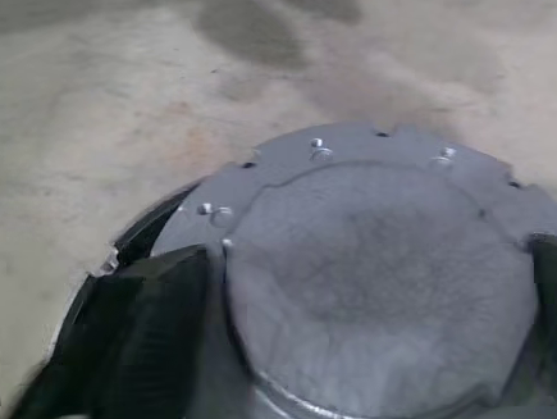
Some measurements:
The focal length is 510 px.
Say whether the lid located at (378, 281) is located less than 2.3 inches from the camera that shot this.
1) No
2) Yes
1) No
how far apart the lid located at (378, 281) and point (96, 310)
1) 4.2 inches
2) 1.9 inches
2) 1.9 inches
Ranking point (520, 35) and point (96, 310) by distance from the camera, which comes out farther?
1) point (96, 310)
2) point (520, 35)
2) point (520, 35)
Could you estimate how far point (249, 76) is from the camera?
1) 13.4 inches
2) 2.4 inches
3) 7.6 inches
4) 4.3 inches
3) 7.6 inches
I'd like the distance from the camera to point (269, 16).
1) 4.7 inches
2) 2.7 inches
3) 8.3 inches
3) 8.3 inches
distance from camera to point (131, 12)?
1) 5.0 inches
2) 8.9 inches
2) 8.9 inches
